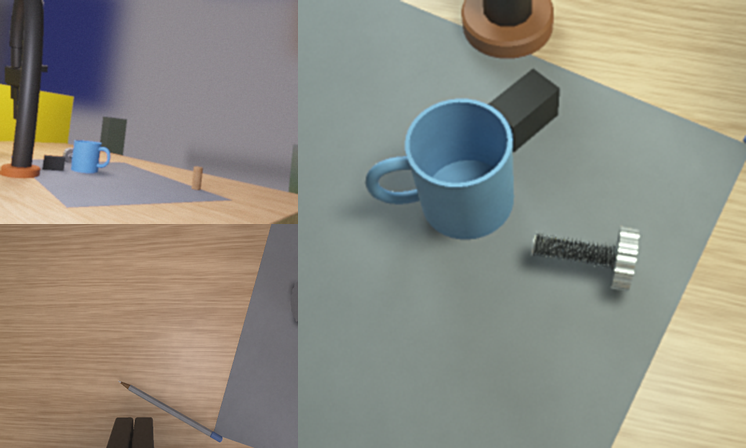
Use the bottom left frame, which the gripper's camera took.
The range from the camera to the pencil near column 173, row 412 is 27.2 centimeters.
